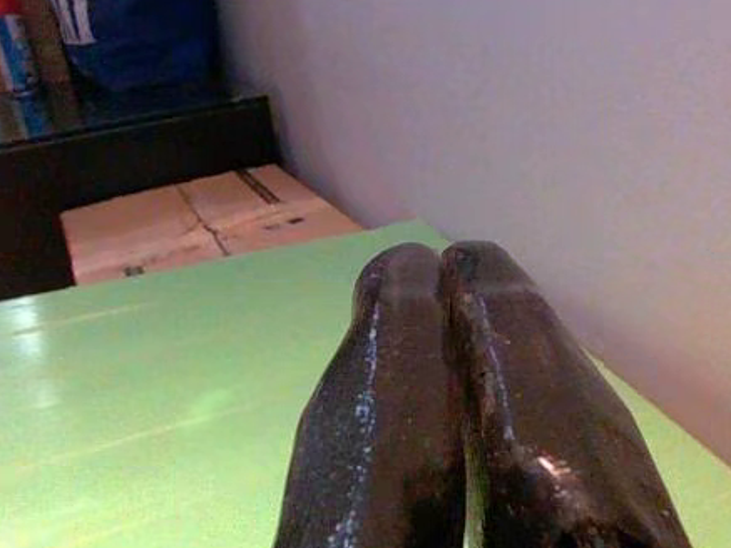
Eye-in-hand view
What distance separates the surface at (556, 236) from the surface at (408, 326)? Roughly 17.7 inches.
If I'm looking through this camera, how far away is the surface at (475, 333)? Roughly 2.9 inches.
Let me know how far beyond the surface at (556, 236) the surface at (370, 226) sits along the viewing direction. Roughly 12.4 inches.
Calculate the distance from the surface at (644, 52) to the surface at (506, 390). Roughly 14.6 inches.
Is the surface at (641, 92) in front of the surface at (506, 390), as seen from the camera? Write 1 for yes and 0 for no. 0
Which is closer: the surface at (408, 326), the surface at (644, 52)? The surface at (408, 326).
